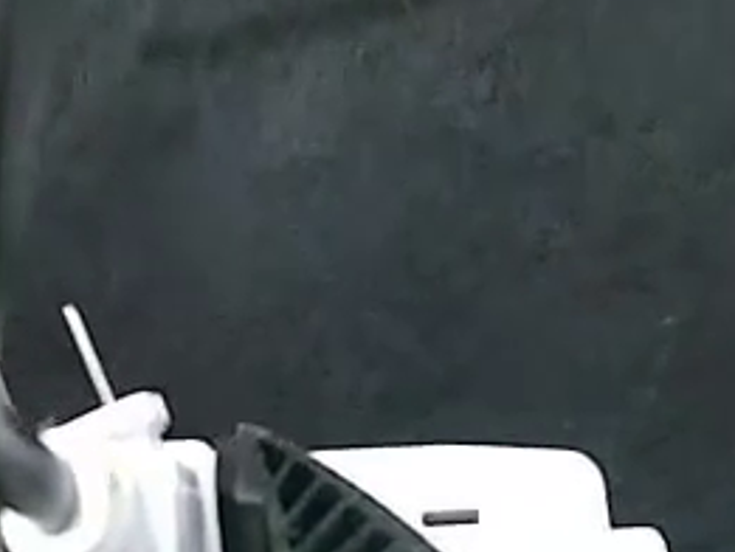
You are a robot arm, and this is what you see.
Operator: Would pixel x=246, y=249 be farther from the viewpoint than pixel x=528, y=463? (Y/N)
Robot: Y.
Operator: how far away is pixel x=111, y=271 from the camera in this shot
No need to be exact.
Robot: 17 centimeters.
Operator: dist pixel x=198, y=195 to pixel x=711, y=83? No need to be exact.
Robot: 7 centimeters.
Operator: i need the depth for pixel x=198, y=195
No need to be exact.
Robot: 18 centimeters.
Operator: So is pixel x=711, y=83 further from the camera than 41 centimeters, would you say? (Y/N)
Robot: N.
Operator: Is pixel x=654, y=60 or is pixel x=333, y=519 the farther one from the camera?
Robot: Pixel x=654, y=60.
